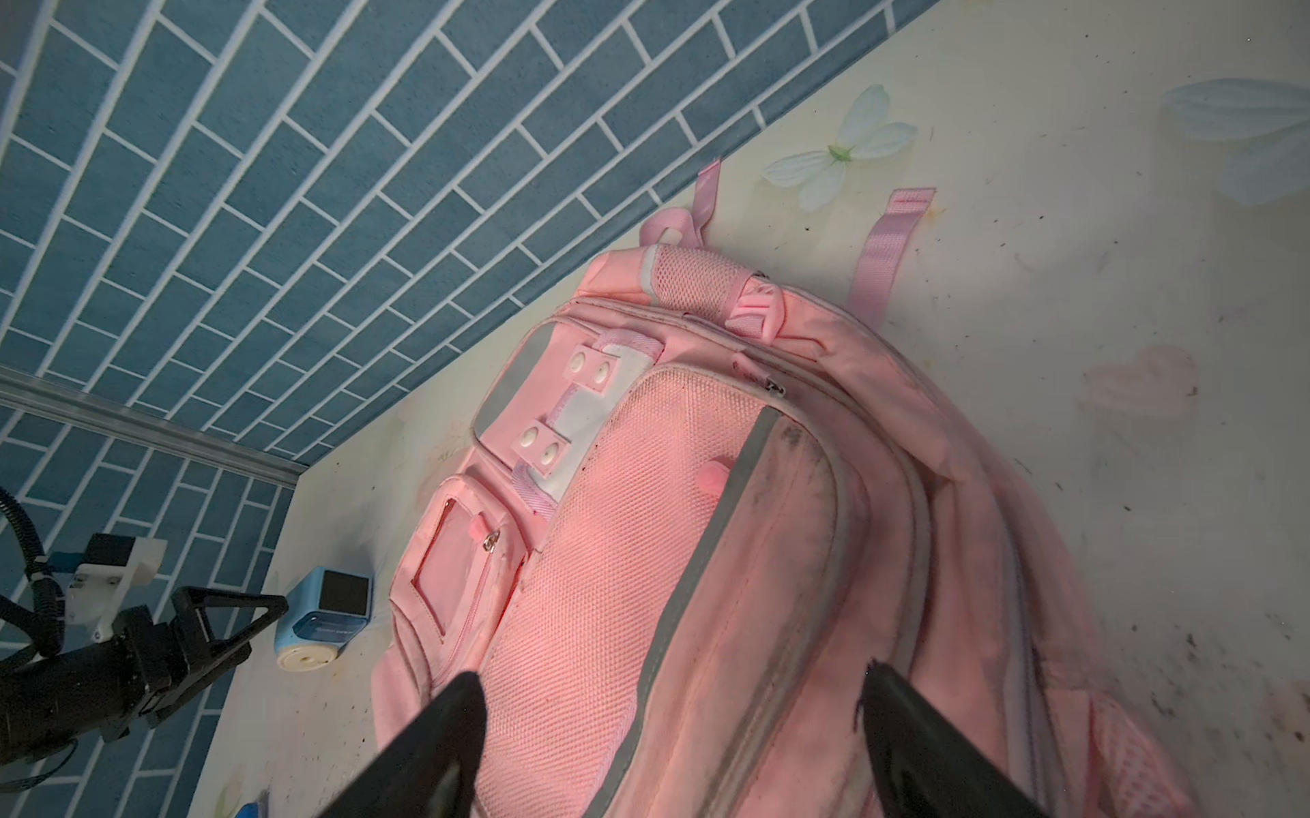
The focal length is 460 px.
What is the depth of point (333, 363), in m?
0.631
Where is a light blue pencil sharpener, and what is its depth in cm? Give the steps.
Position in the image: (329, 603)
Opposite edges: (313, 669), (335, 570)
Apparent size = √((335 − 313)² + (669 − 570)²) = 101 px
Actual size ≈ 10.1 cm
Distance = focal length × actual size / apparent size = 460 × 10.1 / 101 = 46.0 cm
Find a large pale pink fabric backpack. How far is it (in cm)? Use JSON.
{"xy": [725, 512], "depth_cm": 19.0}
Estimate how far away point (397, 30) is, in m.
0.365
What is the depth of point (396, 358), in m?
0.635
